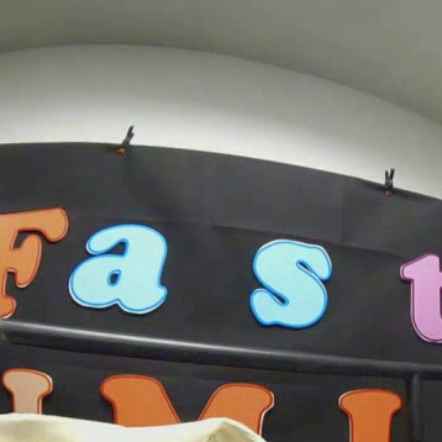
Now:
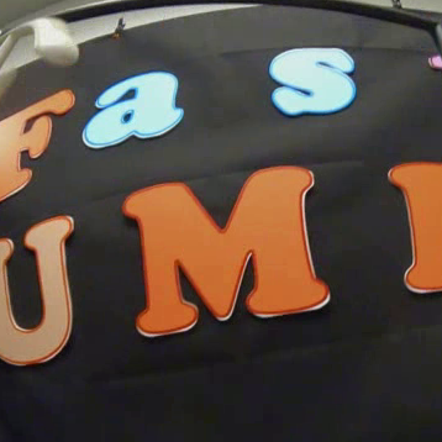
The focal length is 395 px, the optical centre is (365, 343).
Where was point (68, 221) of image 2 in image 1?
[47, 380]
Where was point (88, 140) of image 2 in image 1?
[74, 291]
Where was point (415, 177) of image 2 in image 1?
[362, 403]
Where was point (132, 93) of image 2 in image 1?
[123, 247]
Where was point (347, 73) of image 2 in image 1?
[323, 280]
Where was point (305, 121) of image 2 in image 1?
[275, 332]
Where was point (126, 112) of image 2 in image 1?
[114, 271]
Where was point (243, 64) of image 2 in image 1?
[231, 248]
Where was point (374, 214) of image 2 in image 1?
[321, 433]
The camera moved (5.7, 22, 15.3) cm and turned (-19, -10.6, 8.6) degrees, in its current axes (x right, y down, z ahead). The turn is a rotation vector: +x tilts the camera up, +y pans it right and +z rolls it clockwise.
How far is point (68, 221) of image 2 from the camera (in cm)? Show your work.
In image 1: (47, 380)
Lens distortion: too large to triangulate
Estimated depth ≈ 57.9 cm
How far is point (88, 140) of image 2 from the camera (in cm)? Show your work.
In image 1: (74, 291)
Lens distortion: too large to triangulate
Estimated depth ≈ 58.5 cm
